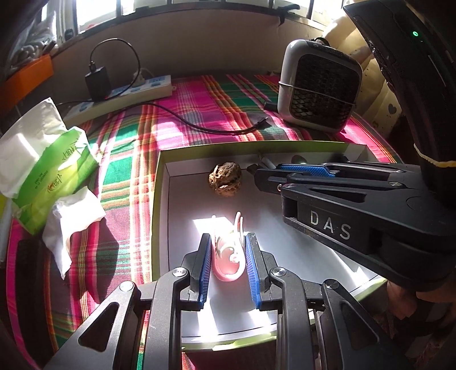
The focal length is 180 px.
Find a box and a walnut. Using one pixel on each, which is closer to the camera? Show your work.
Box: at (228, 321), depth ≈ 9.5 cm
Walnut: at (225, 176), depth ≈ 13.5 cm
Depths: 9.5 < 13.5
Closer: box
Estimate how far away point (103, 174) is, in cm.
16.4
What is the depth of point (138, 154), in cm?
18.3
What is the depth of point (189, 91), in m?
0.296
